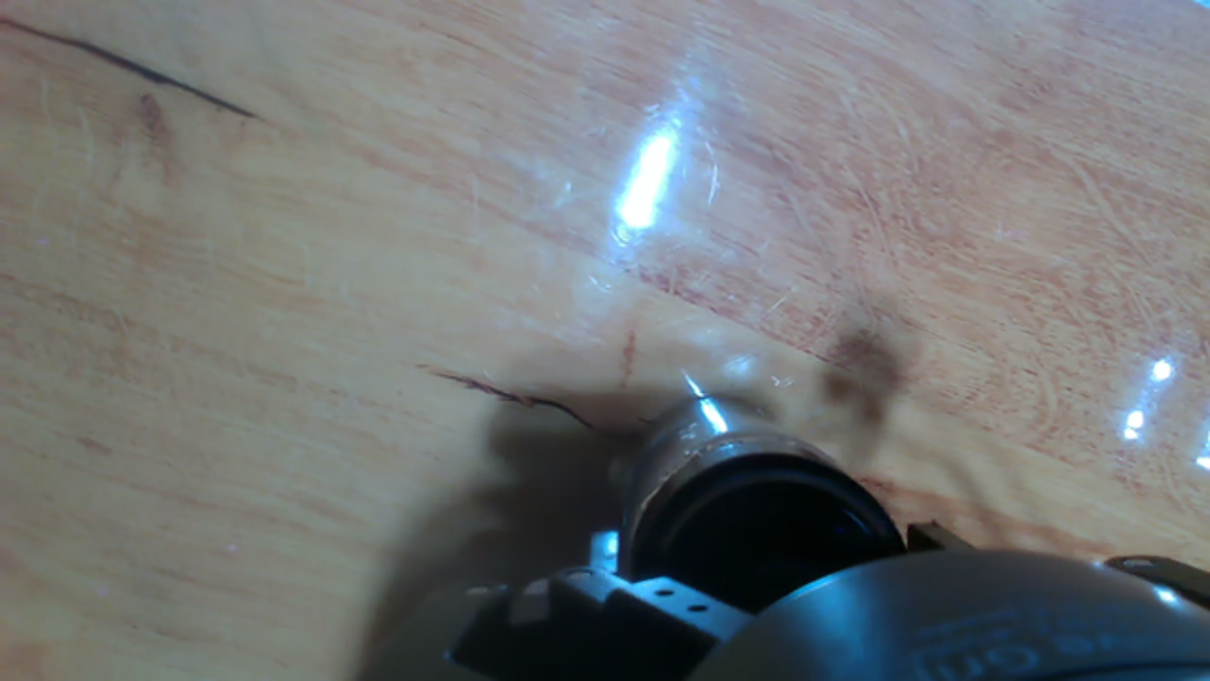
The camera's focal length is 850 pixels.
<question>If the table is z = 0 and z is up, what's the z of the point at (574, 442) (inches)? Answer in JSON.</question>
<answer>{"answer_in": 0.0}</answer>
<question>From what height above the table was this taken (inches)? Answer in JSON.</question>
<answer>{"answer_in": 11.9}</answer>
